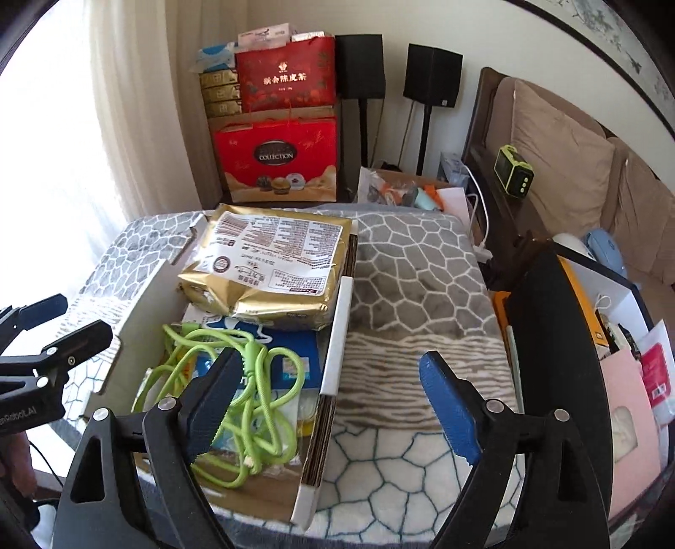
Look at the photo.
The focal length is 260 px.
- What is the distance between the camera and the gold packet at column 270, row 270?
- That's 214 mm.
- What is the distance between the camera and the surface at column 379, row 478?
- That's 145 mm.
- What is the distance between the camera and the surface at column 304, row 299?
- That's 193 mm.
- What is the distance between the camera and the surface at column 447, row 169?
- That's 839 mm.
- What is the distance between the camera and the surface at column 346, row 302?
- That's 188 mm.
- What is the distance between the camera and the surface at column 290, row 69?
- That's 518 mm.
